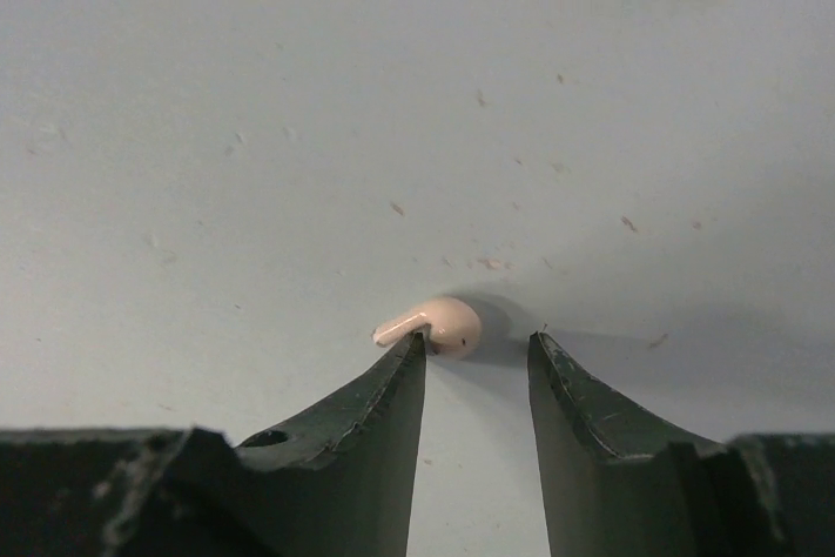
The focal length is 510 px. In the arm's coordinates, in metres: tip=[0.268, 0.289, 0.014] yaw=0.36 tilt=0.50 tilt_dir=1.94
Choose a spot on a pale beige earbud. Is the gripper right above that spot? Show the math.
Pale beige earbud: pixel (443, 316)
Spot straight below the gripper: (475, 340)
Offset right in the picture ~ -0.009 m
Offset up in the picture ~ 0.009 m
Picture right, in the arm's axes = (cos(yaw), sin(yaw)) = (cos(0.36), sin(0.36)) = (0.936, 0.352)
Picture up, in the arm's axes = (-sin(yaw), cos(yaw)) = (-0.352, 0.936)
Move = offset right * picture right + offset up * picture up = -0.009 * (0.936, 0.352) + 0.009 * (-0.352, 0.936) = (-0.012, 0.005) m
Target = tip + move = (0.268, 0.289) + (-0.012, 0.005) = (0.256, 0.294) m
Distance to move = sqrt((-0.012)**2 + 0.005**2) = 0.013 m
Lined up (within 0.02 m)? 0.013 < 0.02, so yes
